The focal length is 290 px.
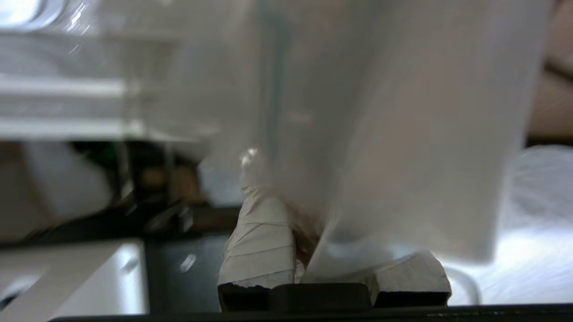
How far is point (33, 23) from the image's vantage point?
34.7 cm

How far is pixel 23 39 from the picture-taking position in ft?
1.143

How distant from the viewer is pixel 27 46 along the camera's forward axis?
1.137 feet
